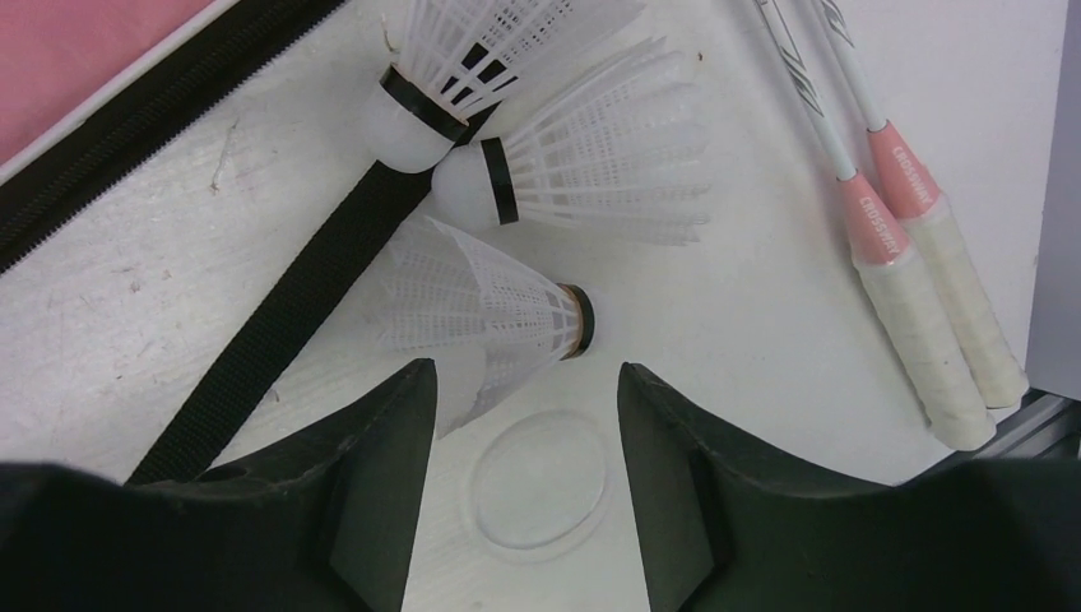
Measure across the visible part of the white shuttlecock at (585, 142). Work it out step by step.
Physical size ≈ 6.3 cm
Edges: (482, 142), (706, 142)
Size in pixels = 706 - 482 = 224 px
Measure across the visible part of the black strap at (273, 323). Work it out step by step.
Physical size ≈ 1.7 cm
Edges: (256, 309), (302, 346)
Size in pixels = sqrt((302 - 256)^2 + (346 - 309)^2) = 59 px
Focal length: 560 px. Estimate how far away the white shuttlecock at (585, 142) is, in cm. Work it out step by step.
Depth = focal length * physical size / size in pixels = 560 * 6.3 / 224 = 15.8 cm
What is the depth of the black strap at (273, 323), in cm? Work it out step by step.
Depth = focal length * physical size / size in pixels = 560 * 1.7 / 59 = 16.1 cm
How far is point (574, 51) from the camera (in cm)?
16.4
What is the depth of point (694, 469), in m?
0.082
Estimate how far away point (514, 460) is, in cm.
22.0
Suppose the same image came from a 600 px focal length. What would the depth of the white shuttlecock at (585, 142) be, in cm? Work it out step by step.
Depth = focal length * physical size / size in pixels = 600 * 6.3 / 224 = 16.9 cm
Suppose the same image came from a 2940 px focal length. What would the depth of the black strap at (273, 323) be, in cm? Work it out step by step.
Depth = focal length * physical size / size in pixels = 2940 * 1.7 / 59 = 84.7 cm
